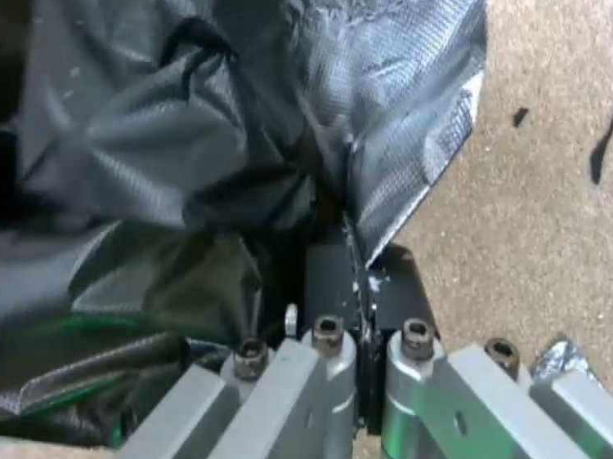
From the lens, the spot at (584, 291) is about 28.7 centimeters away.
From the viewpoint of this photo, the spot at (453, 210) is 32.7 centimeters away.
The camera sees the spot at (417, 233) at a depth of 33.4 centimeters.
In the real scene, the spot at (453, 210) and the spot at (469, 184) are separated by 2.1 centimeters, point to point.
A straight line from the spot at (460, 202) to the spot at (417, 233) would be 4.1 centimeters long.
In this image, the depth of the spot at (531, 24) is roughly 32.5 centimeters.
